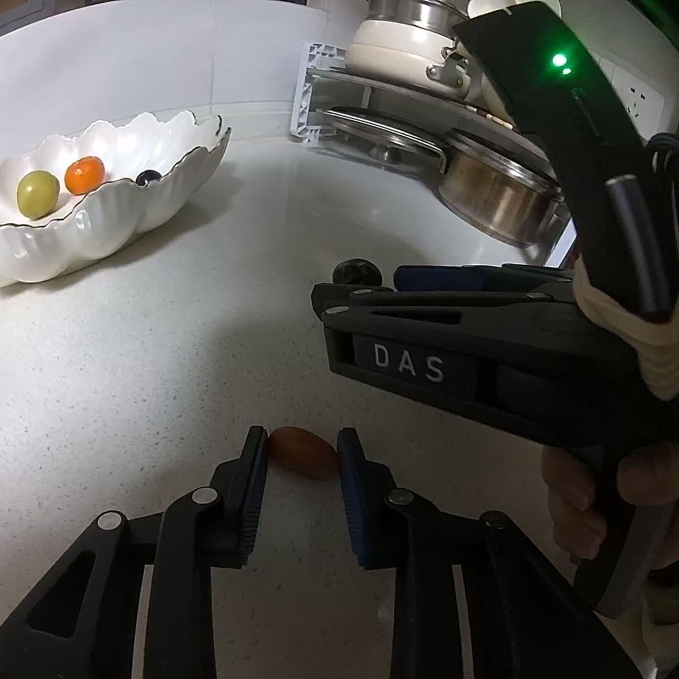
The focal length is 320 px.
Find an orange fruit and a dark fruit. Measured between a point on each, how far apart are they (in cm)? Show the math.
Orange fruit: at (86, 173), depth: about 22.4 cm
Dark fruit: at (353, 272), depth: about 17.9 cm
Difference across the image: about 27.4 cm
Depth difference = 22.4 - 17.9 = 4.5 cm
Straight-line distance = sqrt(difference across the image^2 + depth difference^2) = sqrt(27.4^2 + 4.5^2) = 27.8 cm
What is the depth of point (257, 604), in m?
0.09
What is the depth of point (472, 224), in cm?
31.2
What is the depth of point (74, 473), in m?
0.10
